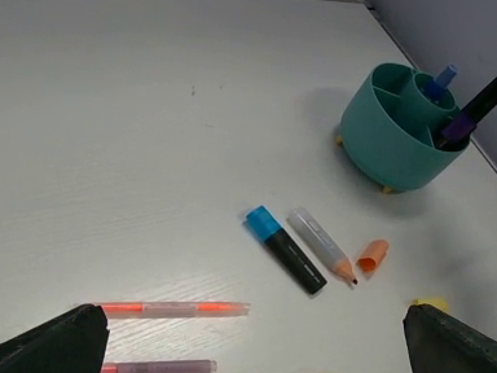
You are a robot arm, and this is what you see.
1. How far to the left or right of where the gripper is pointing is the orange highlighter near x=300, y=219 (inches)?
Right by 1.4 in
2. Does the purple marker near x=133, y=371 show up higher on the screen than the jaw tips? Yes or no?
No
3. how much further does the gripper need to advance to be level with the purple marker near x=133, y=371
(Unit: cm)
9.6 cm
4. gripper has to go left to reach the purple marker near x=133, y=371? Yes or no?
Yes
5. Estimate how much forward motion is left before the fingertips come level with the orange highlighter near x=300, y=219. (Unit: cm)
29.7 cm
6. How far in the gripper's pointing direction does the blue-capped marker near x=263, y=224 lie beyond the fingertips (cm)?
26.6 cm
